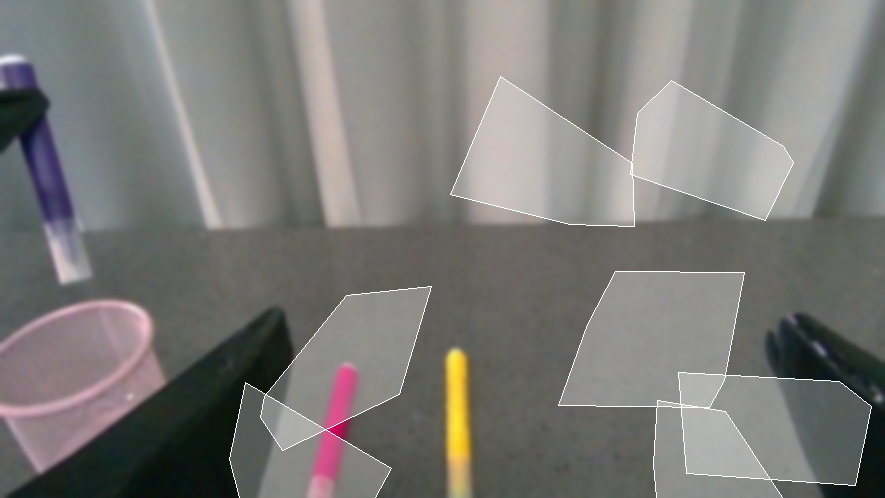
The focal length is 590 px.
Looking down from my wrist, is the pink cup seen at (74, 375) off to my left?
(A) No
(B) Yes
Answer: B
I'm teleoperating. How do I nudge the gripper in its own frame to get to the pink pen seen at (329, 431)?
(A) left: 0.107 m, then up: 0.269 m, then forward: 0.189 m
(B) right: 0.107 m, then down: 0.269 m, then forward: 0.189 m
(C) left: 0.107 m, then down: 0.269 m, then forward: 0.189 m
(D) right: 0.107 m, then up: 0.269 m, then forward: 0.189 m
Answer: C
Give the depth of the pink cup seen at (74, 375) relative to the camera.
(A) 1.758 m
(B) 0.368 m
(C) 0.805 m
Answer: B
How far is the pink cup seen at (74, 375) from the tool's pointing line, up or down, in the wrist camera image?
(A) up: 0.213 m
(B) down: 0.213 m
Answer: B
